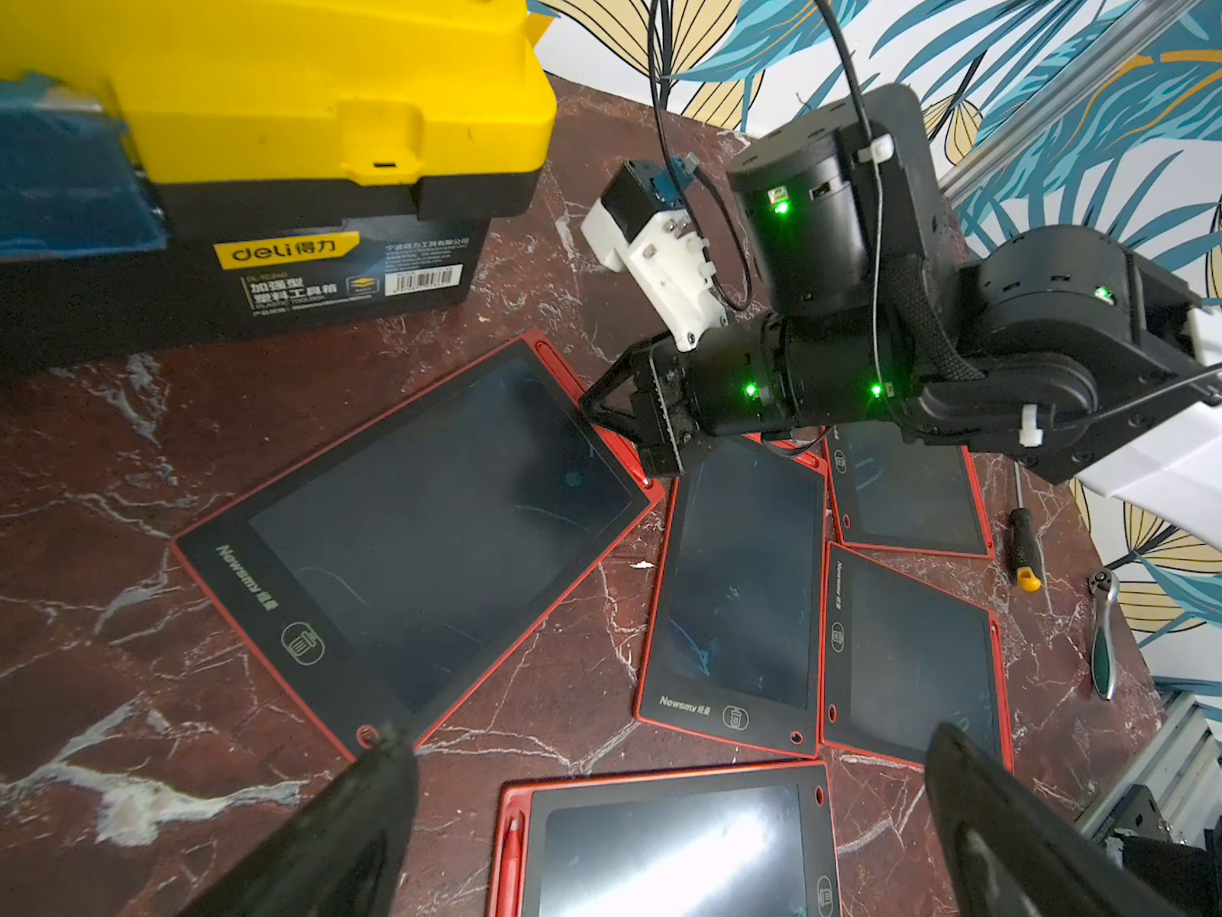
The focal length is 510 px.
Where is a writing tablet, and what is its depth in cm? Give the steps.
Pixel: (384, 568)
Endpoints: (349, 433), (517, 643)
Apparent size = √((517 - 349)² + (643 - 433)²) = 269 px
Actual size ≈ 14.3 cm
Depth = focal length · actual size / apparent size = 510 · 14.3 / 269 = 27.1 cm
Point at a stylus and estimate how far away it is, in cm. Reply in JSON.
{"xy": [512, 832], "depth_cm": 26.0}
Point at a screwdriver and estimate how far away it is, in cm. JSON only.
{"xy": [1026, 558], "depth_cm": 54.0}
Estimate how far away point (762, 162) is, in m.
0.19
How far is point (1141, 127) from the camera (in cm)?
63.9
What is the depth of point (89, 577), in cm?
21.9
